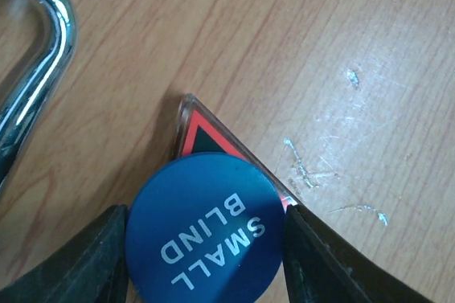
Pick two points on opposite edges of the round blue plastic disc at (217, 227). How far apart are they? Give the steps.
True size ≈ 4.0 cm
Opposite edges: (127, 227), (283, 227)
Apparent size = 283 - 127 = 156 px
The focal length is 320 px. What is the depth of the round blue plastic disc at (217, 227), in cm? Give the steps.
Depth = focal length × true size / apparent size = 320 × 4.0 / 156 = 8.2 cm
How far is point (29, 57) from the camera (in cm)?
9.5
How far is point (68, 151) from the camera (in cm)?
9.7
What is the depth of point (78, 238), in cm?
7.0
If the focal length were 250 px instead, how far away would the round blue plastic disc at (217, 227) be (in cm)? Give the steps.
Depth = focal length × true size / apparent size = 250 × 4.0 / 156 = 6.4 cm
